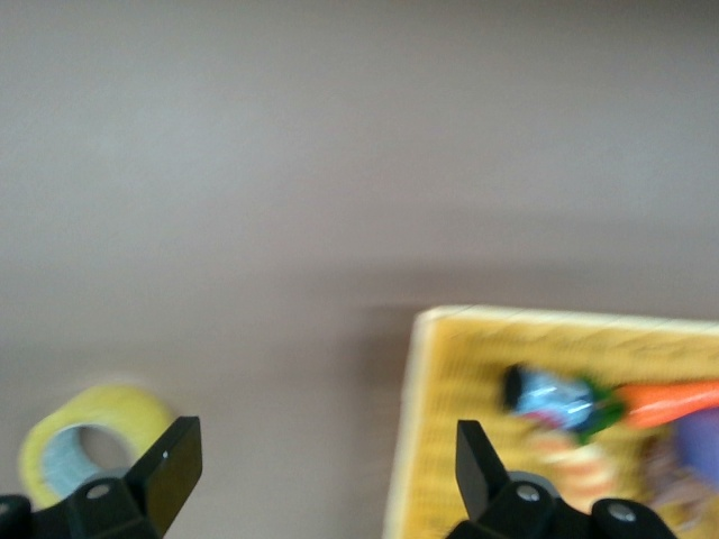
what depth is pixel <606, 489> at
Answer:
The depth is 41.4 cm.
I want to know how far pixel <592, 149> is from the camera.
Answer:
40.8 cm, roughly.
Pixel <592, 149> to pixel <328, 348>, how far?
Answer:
I'd say 31.4 cm.
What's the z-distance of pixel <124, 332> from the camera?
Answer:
It's roughly 40.4 cm from the lens.
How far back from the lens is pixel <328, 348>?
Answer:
Close to 41.8 cm.
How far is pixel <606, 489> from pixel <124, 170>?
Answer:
Looks like 53.9 cm.
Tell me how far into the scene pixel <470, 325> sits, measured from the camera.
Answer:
Its depth is about 38.3 cm.
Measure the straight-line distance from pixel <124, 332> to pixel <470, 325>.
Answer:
Looks like 31.9 cm.
